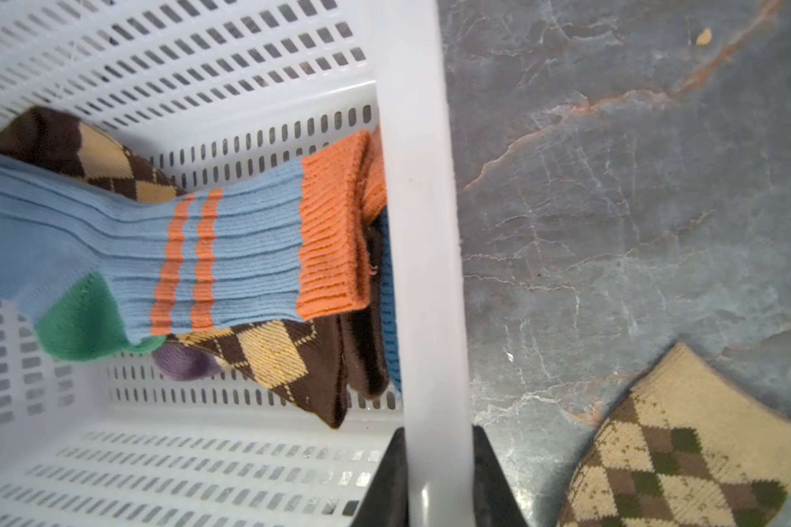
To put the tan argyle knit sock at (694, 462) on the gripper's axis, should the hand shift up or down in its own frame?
Down.
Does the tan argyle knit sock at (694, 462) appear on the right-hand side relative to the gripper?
Yes.
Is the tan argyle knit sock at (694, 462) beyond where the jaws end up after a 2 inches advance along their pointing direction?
No.
